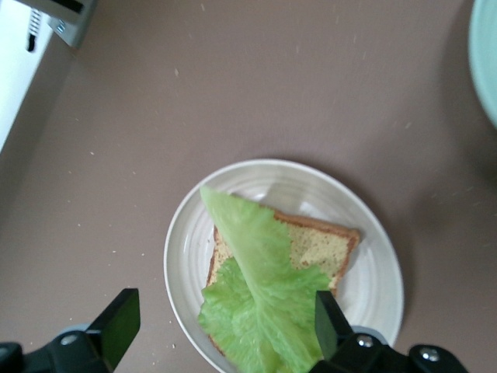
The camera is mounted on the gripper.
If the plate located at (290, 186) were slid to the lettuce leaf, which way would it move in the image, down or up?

down

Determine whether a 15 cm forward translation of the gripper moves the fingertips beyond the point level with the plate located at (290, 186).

yep

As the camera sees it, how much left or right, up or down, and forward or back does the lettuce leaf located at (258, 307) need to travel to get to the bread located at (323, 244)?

4.8 cm right, then 4.5 cm up, then 0.5 cm forward

